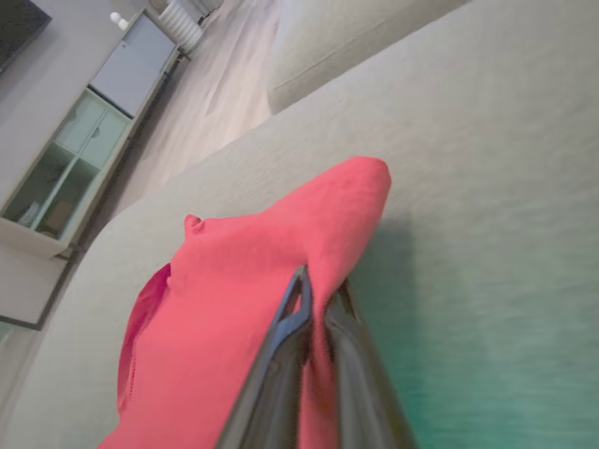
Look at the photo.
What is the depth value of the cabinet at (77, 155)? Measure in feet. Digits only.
6.3

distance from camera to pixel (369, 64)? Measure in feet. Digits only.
0.9

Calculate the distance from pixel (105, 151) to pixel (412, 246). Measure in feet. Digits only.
7.7

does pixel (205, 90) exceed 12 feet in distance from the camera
no

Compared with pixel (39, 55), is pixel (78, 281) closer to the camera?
yes

